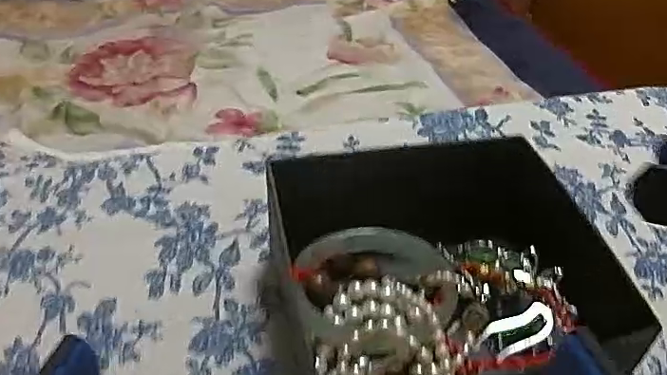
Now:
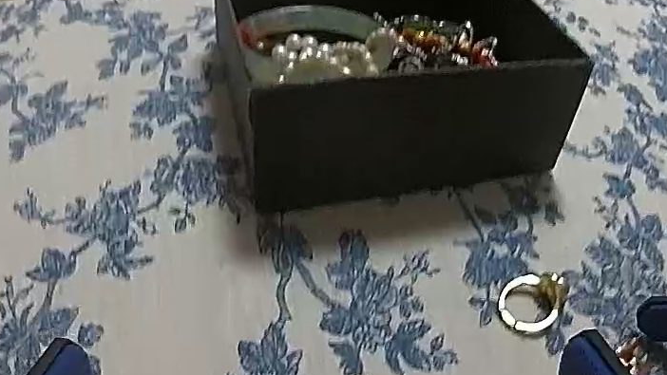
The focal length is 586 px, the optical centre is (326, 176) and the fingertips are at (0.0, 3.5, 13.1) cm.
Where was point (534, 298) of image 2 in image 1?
out of view
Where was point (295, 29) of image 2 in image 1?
[354, 257]
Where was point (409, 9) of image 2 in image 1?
[471, 233]
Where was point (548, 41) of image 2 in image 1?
[615, 293]
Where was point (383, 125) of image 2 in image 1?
out of view
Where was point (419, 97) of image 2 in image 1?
out of view
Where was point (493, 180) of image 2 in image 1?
out of view
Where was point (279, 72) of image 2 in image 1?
[342, 342]
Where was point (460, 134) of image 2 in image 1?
out of view
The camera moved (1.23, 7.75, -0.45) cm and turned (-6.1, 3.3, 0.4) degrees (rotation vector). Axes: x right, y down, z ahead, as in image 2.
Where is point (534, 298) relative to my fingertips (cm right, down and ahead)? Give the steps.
In image 1: out of view, so can't triangulate
Depth ≈ 19.0 cm
Right of the camera ≈ 7.2 cm
Down from the camera ≈ 4.2 cm
From the fingertips = (right, down, depth) - fingertips = (7.2, 4.2, 19.0) - (0.0, 3.5, 13.1) = (7.2, 0.7, 5.9) cm
If I closed now, would that point be between the fingertips? no
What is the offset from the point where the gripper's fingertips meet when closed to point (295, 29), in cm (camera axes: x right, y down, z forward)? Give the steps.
In image 1: (354, 257)
Lens distortion: small
Corrected for the turn = (354, 257) rotated by (6.1, -3.3, -0.4) degrees = (320, 194)
Shift in y = 194 - 29 = 165 px
Pixels from centre = 194 - 176 = 18 px
Depth = (focal length × move down - pixels from centre × move ahead) / shift = (586 × 7.75 - 18 × (-0.45)) / 165 = (4541.5 - (-8.1)) / 165 = 4549.6 / 165 = 27.6 cm
Right of the camera ≈ -1.5 cm
Down from the camera ≈ -7.1 cm
From the fingertips = (right, down, depth) - fingertips = (-1.5, -7.1, 27.6) - (0.0, 3.5, 13.1) = (-1.5, -10.6, 14.5) cm
If I closed now, would that point be between the fingertips? no
